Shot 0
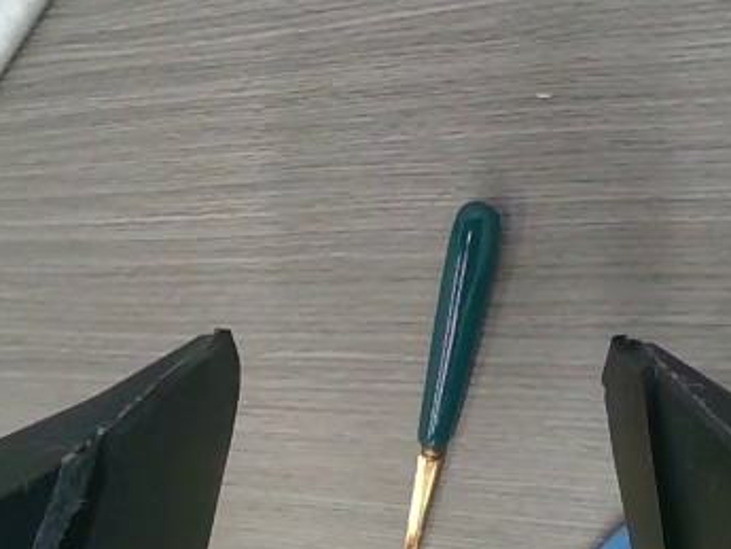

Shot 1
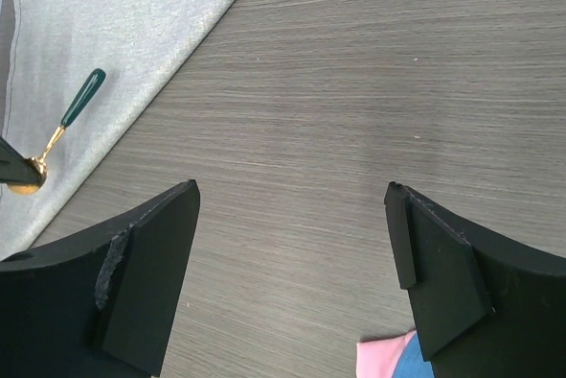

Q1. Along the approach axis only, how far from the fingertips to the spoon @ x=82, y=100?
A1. 255 millimeters

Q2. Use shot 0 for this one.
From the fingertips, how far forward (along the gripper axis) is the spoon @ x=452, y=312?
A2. 80 millimeters

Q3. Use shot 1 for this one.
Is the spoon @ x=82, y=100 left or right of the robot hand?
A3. left

